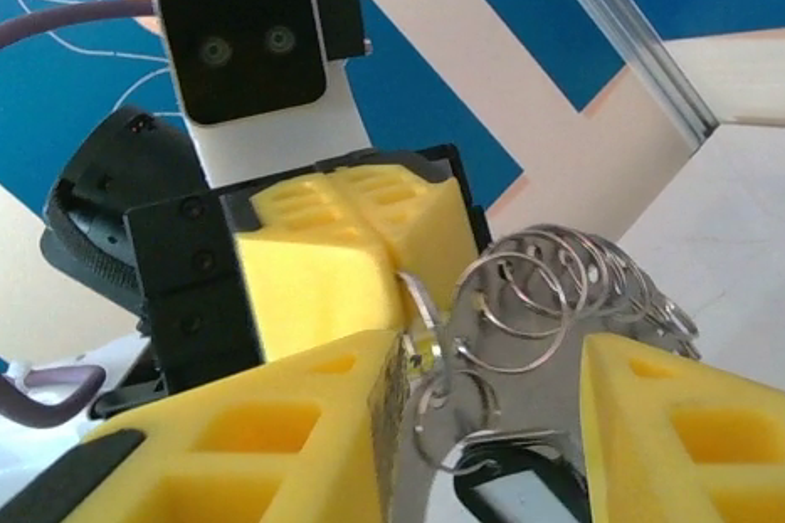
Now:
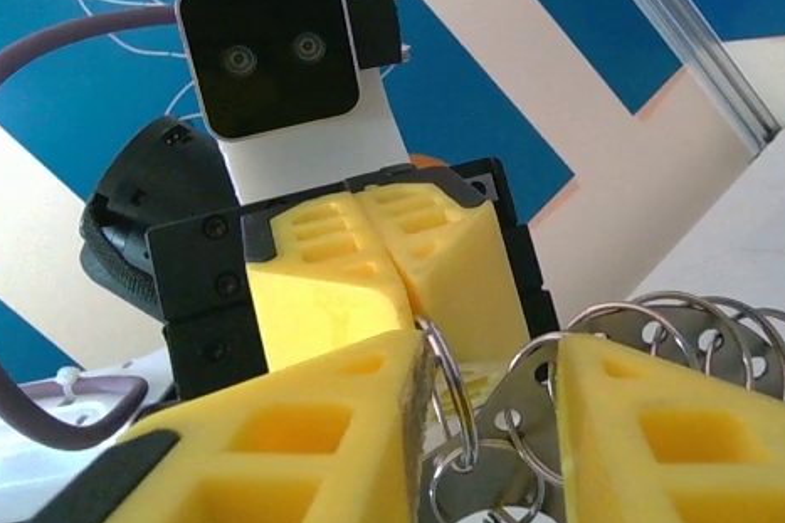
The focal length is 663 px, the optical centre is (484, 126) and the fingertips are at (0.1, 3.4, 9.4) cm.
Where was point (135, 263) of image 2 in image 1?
[101, 246]
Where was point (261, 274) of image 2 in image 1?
[251, 242]
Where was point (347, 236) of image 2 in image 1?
[325, 209]
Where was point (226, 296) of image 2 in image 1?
[203, 272]
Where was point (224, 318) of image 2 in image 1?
[201, 293]
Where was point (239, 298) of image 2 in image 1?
[216, 273]
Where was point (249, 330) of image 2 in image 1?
[226, 302]
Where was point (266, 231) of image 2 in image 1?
[248, 206]
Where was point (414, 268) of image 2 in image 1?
[391, 231]
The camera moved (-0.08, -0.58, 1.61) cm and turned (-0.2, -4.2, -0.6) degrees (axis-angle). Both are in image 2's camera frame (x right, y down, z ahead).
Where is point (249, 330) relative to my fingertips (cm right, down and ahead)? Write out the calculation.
Match in image 1: (226, 302)
Lens distortion: small
Corrected for the turn = (226, 302) rotated by (0.2, 4.2, 0.6) degrees = (279, 293)
Disparity in y = 293 - 330 = -37 px
Pixels from centre = 293 - 126 = 167 px
Depth = (focal length * move down - pixels from centre * move ahead) / disparity = (663 * (-0.58) - 167 * 1.61) / (-37) = (-384.54 - 268.87) / (-37) = -653.41 / (-37) = 17.7 cm
Right of the camera = (x - centre x) * depth / focal length = (249 - 484) * 17.7 / 663 = -6.3 cm
Down from the camera = (y - centre y) * depth / focal length = (330 - 126) * 17.7 / 663 = 5.4 cm
Offset = (right, down, depth) - fingertips = (-6.3, 5.4, 17.7) - (0.1, 3.4, 9.4) = (-6.4, 2.0, 8.3) cm
Between the fingers? no
